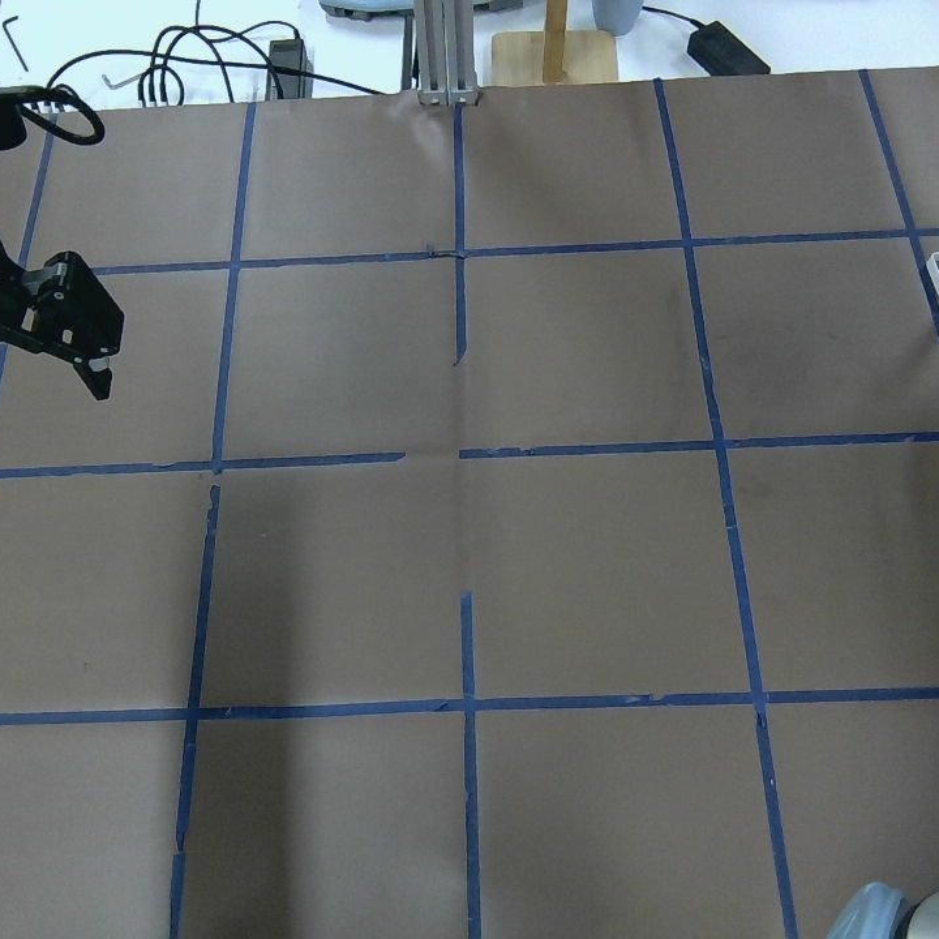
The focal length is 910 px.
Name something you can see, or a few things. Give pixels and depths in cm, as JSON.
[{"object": "black power adapter", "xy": [720, 52], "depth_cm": 115.7}, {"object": "aluminium frame post", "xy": [444, 30], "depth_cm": 97.2}, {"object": "wooden mug tree stand", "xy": [556, 54], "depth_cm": 114.2}]
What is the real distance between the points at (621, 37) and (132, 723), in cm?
102.0
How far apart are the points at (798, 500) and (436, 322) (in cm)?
39.7
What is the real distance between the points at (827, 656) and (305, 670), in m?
0.45
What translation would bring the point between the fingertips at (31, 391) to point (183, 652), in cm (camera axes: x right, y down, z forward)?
2.3, 21.4, 25.0
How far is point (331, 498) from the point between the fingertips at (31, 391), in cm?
34.5
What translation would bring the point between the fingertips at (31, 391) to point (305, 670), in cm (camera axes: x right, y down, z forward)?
13.6, 22.6, 23.4
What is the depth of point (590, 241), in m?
0.98
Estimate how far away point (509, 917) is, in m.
0.71
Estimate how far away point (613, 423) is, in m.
0.89
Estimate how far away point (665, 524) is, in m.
0.84
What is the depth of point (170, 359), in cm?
95.0
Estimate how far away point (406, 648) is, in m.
0.81
